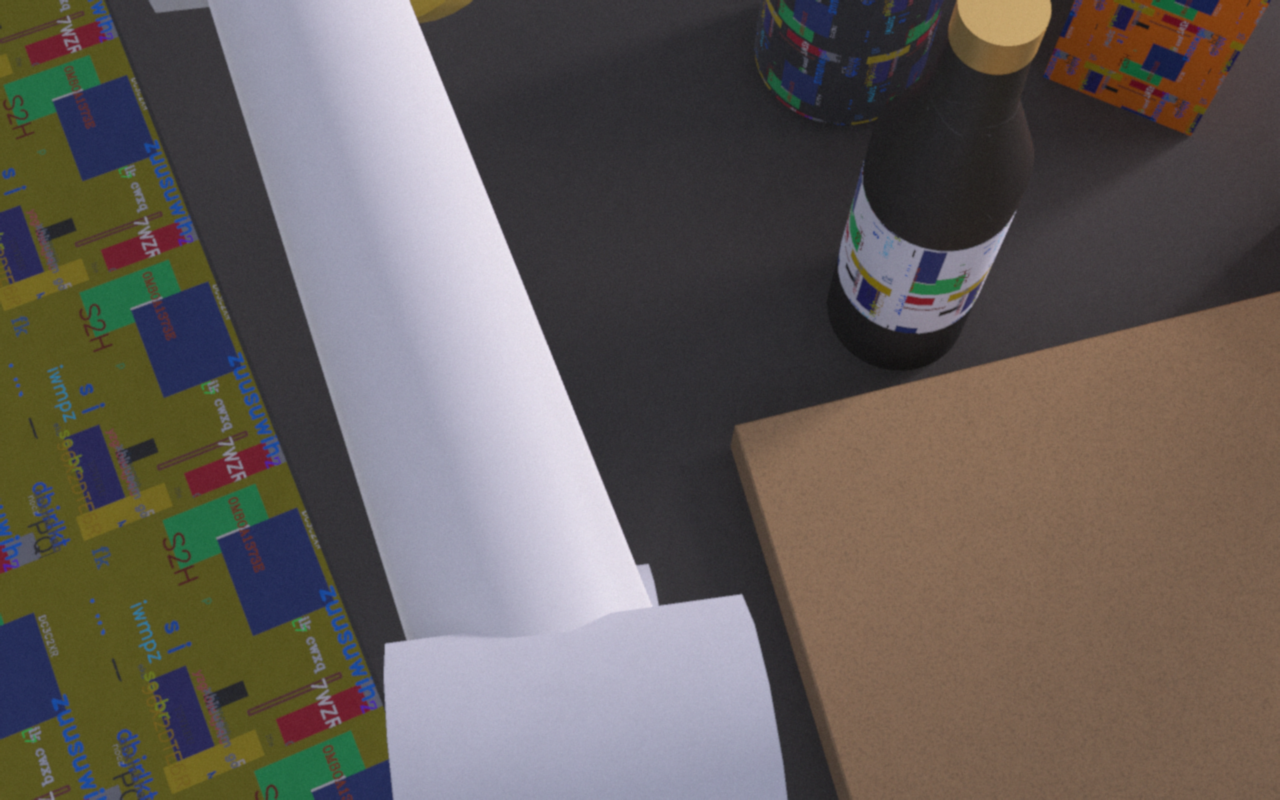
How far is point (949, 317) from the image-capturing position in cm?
75.7

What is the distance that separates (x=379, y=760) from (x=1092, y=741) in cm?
84.2

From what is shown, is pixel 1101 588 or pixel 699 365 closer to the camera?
pixel 1101 588

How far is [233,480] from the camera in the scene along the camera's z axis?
5.049 ft

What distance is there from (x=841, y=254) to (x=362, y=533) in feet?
0.745

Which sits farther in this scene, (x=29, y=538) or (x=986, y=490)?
(x=29, y=538)

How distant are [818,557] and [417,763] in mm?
428

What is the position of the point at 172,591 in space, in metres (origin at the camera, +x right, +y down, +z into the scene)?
(-0.375, 0.154, 1.503)

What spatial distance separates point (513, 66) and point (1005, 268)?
0.240 meters

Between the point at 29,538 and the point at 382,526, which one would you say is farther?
the point at 29,538

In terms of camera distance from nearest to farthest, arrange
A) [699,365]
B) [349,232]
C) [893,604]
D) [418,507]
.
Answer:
[418,507] → [349,232] → [893,604] → [699,365]

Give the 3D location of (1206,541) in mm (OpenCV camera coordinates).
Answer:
(227, 57, 749)

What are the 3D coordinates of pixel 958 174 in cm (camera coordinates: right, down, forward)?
(11.2, -7.9, 65.6)

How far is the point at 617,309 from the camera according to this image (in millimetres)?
809

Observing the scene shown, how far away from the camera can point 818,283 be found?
0.816 m

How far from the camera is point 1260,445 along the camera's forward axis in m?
0.764

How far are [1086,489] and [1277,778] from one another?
13.2cm

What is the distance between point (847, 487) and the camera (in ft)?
2.472

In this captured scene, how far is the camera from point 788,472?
2.478 feet

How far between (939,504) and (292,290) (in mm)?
290

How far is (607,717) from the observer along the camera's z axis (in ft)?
1.089

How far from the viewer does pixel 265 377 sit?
0.794 m

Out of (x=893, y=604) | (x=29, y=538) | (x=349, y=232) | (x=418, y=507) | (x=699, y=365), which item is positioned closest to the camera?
(x=418, y=507)
